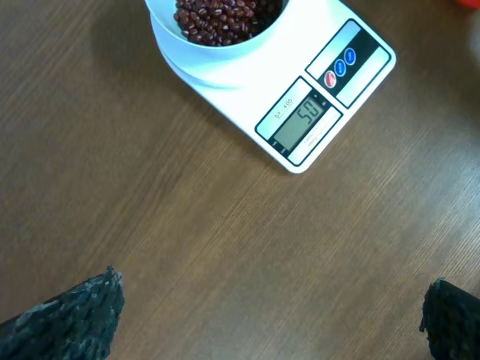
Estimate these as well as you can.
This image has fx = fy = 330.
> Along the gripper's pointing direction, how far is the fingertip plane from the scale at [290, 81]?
Looks like 24.2 centimeters.
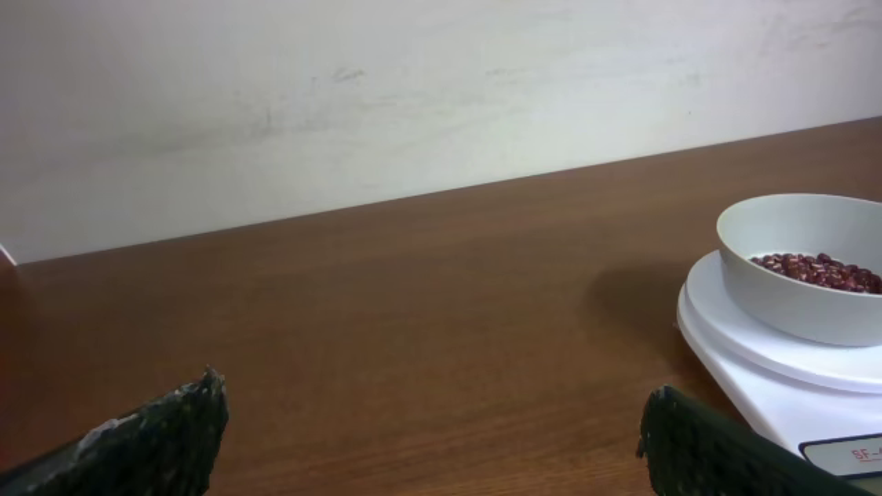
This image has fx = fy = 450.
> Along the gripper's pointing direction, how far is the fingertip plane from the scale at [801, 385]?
Looks like 12.1 centimeters.
